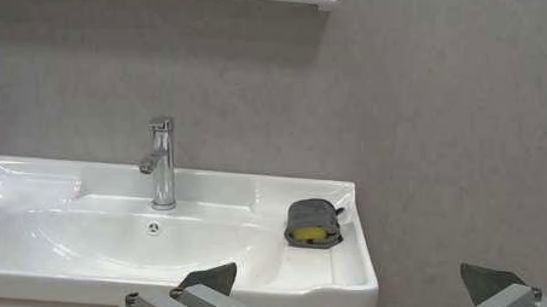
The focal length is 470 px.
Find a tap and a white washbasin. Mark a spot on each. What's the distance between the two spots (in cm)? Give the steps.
Tap: pixel (164, 137), depth ≈ 94.2 cm
White washbasin: pixel (70, 232), depth ≈ 92.9 cm
Offset in the image plane ≈ 26.4 cm
Depth offset = 94.2 - 92.9 = 1.3 cm
Distance = sqrt(offset in the image plane^2 + depth offset^2) = sqrt(26.4^2 + 1.3^2) = 26.4 cm
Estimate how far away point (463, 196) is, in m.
1.088
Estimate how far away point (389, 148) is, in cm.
106.0
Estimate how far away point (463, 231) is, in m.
1.105
